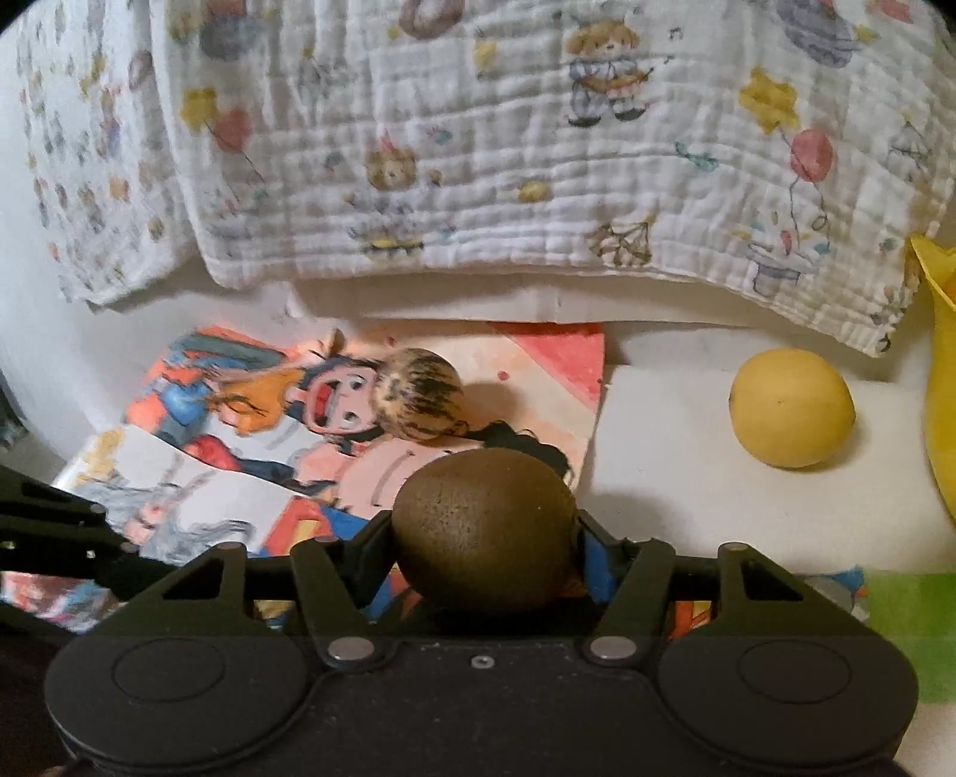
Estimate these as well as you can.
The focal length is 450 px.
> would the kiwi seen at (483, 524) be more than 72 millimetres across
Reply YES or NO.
NO
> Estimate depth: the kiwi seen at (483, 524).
115 millimetres
